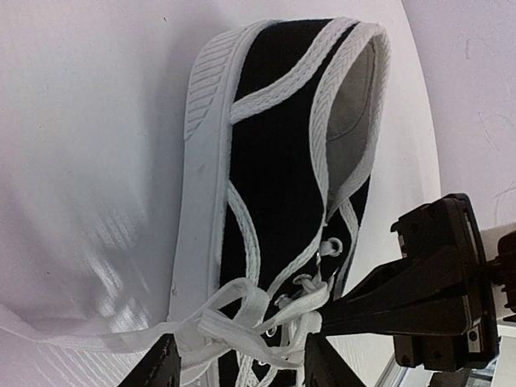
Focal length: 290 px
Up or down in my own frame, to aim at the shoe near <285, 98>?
Up.

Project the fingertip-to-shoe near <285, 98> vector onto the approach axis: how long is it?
1.8 inches.

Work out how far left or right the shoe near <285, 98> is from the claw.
0.6 inches right.

